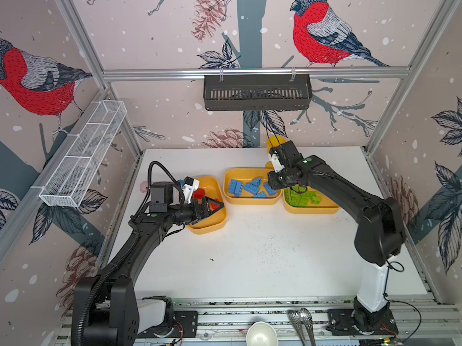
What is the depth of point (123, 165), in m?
1.202
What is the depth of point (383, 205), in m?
0.537
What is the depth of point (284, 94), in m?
1.098
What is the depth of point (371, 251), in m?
0.524
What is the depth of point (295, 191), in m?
0.789
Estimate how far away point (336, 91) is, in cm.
105.7
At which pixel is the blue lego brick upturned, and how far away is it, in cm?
(235, 186), 106.8 cm
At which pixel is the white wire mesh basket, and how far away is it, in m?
(93, 134), 0.872 m
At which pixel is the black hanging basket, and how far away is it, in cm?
(293, 91), 97.9 cm
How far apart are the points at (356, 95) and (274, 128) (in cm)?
39.0
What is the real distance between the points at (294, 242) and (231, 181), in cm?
37.6
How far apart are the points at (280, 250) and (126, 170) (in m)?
0.831
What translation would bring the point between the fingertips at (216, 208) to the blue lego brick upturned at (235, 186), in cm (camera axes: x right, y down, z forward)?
5.7, -5.9, 24.6
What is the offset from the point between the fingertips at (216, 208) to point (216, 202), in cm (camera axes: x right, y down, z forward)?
0.3, -2.7, -5.2
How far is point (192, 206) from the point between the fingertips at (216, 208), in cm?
10.4
